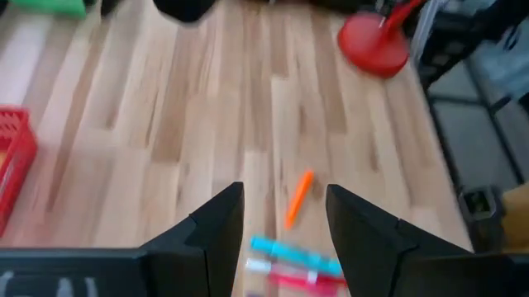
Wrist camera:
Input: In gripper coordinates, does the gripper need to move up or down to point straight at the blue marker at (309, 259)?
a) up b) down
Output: b) down
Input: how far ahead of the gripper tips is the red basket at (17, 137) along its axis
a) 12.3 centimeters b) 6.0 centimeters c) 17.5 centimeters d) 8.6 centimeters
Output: c) 17.5 centimeters
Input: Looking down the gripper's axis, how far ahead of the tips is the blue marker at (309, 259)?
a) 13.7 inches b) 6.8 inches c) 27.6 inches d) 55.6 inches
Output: b) 6.8 inches
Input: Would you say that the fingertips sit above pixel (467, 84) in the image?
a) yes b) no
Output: b) no
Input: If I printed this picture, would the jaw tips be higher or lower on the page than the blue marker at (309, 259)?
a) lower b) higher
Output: b) higher
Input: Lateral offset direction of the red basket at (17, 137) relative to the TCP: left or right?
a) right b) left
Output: b) left
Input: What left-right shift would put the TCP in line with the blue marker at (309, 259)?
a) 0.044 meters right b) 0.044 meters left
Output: a) 0.044 meters right
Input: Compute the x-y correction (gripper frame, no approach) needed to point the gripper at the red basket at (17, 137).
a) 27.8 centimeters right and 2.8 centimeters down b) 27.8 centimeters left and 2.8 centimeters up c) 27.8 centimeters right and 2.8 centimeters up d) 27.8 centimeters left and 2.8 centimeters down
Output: d) 27.8 centimeters left and 2.8 centimeters down
